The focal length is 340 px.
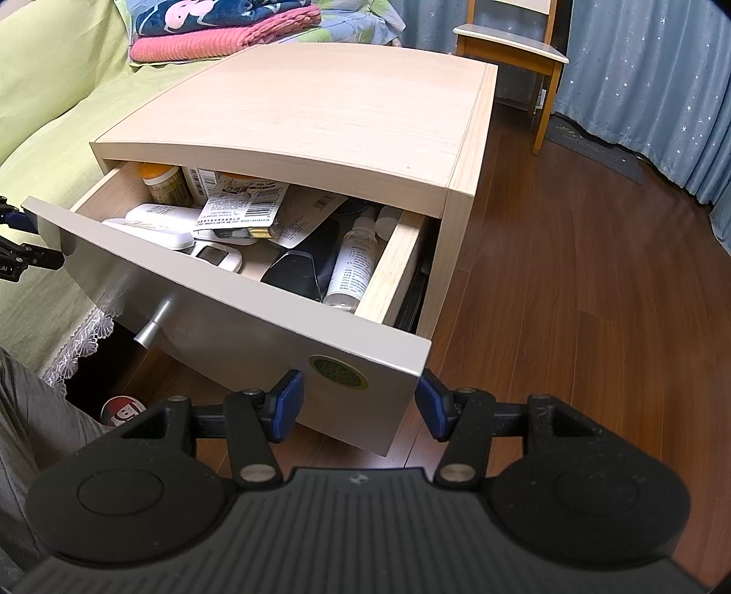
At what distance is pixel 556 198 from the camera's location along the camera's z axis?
34.39 inches

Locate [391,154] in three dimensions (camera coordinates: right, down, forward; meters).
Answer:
(0.017, -0.084, 0.199)

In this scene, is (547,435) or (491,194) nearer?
(547,435)

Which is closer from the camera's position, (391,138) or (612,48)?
(391,138)

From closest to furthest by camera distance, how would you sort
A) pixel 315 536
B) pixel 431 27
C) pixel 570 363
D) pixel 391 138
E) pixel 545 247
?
pixel 315 536, pixel 391 138, pixel 570 363, pixel 545 247, pixel 431 27

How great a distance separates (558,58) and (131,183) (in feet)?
3.565

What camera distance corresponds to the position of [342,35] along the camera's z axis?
932 millimetres

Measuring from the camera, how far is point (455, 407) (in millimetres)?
92

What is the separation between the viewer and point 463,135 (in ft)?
0.702

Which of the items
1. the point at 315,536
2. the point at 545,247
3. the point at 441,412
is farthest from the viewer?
the point at 545,247

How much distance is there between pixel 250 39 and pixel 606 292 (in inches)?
41.93

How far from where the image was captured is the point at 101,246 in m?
0.153

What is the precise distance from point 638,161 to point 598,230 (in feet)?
2.216

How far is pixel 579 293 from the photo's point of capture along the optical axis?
2.187ft

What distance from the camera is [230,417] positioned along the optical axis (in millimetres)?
79

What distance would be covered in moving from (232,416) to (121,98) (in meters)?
0.812

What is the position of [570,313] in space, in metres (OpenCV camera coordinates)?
(0.438, 0.043, 0.638)

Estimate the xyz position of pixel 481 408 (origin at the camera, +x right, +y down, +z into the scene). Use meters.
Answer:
(0.031, 0.030, 0.083)

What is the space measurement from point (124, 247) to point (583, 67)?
4.977 feet

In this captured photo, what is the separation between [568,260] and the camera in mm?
728

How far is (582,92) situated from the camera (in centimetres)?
101.0

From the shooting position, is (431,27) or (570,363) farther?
(431,27)

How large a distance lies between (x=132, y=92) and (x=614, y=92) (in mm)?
1553
